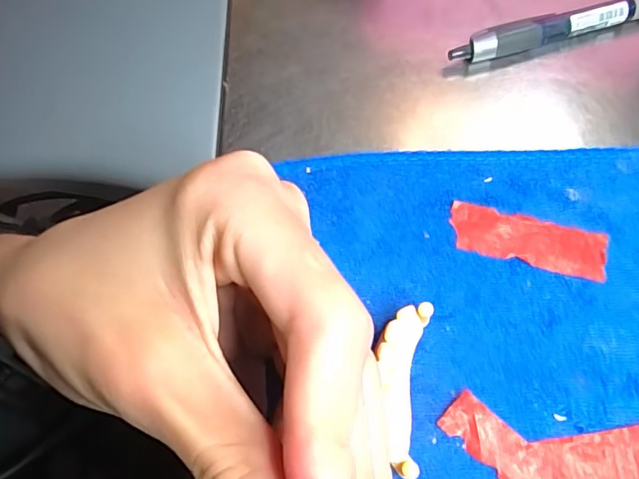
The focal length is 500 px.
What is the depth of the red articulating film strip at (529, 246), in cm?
18.9
